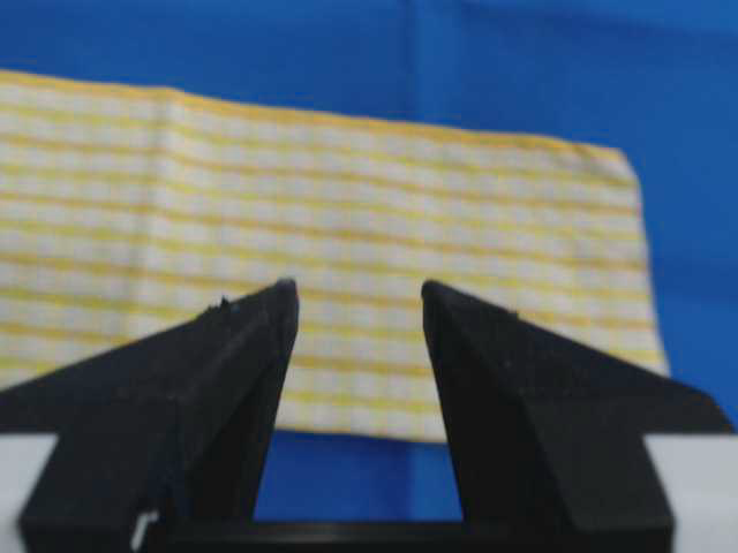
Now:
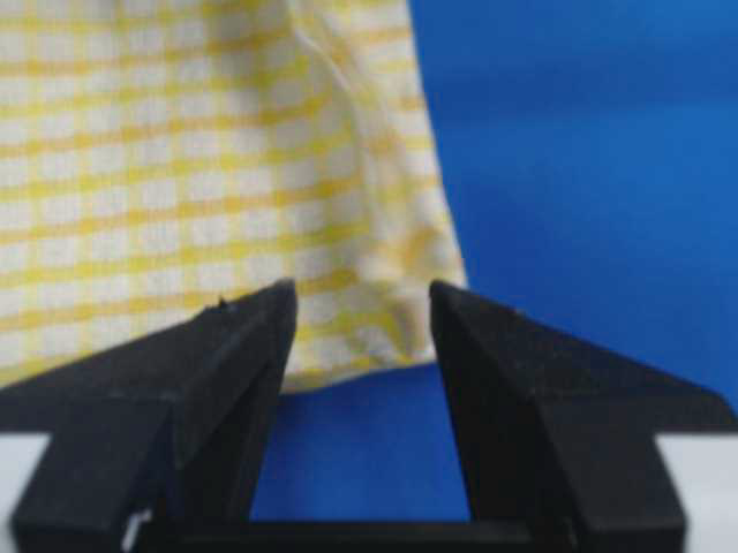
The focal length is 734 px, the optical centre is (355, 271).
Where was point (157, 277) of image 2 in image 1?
[363, 350]
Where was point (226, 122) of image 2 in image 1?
[428, 245]
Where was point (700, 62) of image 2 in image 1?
out of view
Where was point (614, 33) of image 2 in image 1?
[716, 242]
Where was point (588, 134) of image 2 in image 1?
[685, 314]
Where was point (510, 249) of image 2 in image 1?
hidden
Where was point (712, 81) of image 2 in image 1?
out of view
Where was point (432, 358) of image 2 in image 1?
hidden
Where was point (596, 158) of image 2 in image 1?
[687, 334]
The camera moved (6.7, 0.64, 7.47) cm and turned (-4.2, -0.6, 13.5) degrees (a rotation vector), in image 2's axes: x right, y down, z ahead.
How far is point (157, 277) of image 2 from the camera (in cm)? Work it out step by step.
Match in image 1: (363, 350)
Lens distortion: small
Corrected for the turn = (363, 350) rotated by (4.2, 0.6, -13.5) degrees = (382, 291)
Disparity in x = 382 − 157 = 225 px
Pixels from centre = 382 − 355 = 27 px
Depth = (focal length × move right − pixels from centre × move ahead) / disparity = (734 × 6.7 − 27 × 7.47) / 225 = (4917.8 − 201.69) / 225 = 4716.11 / 225 = 21.0 cm
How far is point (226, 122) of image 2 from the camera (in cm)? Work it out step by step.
Match in image 1: (428, 245)
Lens distortion: small
Corrected for the turn = (428, 245) rotated by (4.2, 0.6, -13.5) degrees = (422, 174)
Disparity in x = 422 − 226 = 196 px
Pixels from centre = 422 − 355 = 67 px
Depth = (focal length × move right − pixels from centre × move ahead) / disparity = (734 × 6.7 − 67 × 7.47) / 196 = (4917.8 − 500.49) / 196 = 4417.31 / 196 = 22.5 cm
